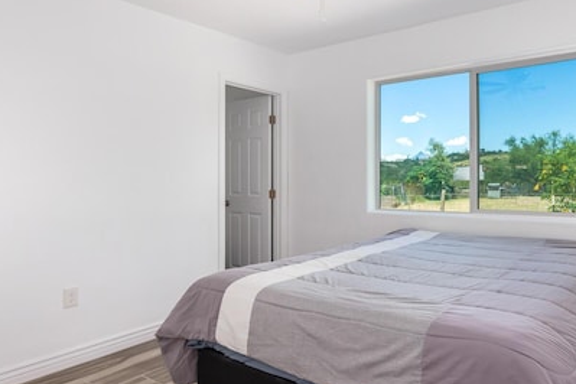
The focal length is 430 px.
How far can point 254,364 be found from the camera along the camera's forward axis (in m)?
1.86

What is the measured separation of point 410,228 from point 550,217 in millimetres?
1023

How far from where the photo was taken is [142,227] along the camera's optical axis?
330cm

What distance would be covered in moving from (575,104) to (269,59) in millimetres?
2660

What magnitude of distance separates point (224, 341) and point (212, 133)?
2157mm

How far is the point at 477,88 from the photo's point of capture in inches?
126

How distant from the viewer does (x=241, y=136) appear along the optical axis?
4675mm

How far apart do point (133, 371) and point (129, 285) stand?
0.66 m

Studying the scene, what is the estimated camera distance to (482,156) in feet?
10.5

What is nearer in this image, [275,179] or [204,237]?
[204,237]

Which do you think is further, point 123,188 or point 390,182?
point 390,182

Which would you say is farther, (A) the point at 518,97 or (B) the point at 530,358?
(A) the point at 518,97

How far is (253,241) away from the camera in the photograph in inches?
181

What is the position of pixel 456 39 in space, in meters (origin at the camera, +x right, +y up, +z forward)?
(1.31, 1.18, 3.18)

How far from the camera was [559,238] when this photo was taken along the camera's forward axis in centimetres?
269

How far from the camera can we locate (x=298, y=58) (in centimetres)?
429

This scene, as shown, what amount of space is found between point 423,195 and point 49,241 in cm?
272

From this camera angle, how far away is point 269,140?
4.38 meters

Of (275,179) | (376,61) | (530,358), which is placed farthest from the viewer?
(275,179)

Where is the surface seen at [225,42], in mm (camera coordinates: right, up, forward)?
(-519, 1297, 3788)

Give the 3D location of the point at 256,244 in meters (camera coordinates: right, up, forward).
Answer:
(-0.31, -0.54, 4.57)

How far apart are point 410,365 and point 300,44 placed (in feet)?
10.8

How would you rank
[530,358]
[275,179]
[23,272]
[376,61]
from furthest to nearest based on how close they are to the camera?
[275,179] → [376,61] → [23,272] → [530,358]
